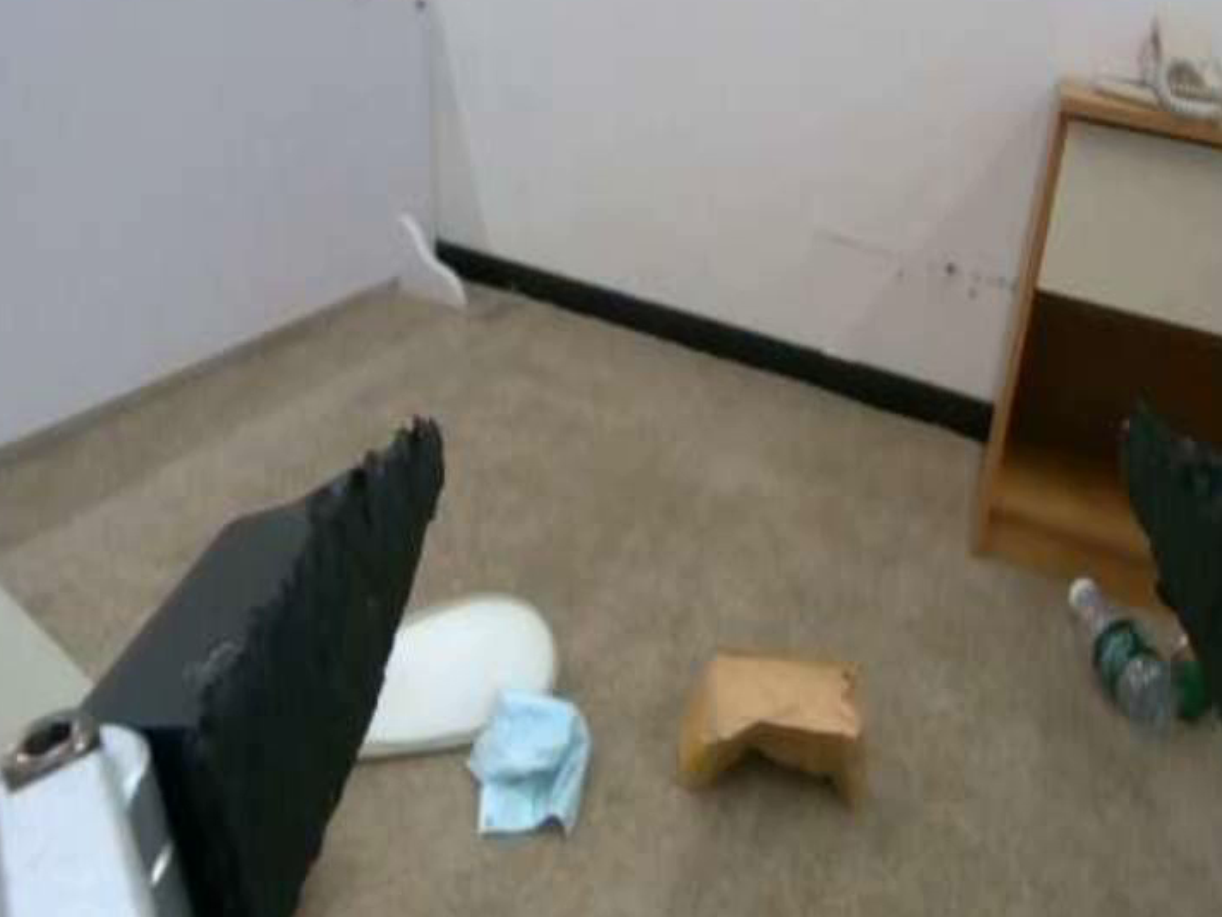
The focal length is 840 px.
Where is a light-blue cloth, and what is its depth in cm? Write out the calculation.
Position in the image: (532, 756)
Edge pixels: (470, 756), (585, 777)
Span in the image = √((585 - 470)² + (777 - 756)²) = 117 px
Real span ≈ 10.0 cm
Depth = focal length · real span / span in the image = 840 · 10.0 / 117 = 71.8 cm
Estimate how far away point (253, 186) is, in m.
1.21
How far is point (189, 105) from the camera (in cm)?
110.4
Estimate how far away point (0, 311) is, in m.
0.93
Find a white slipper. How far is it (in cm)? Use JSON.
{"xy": [460, 668], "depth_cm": 75.1}
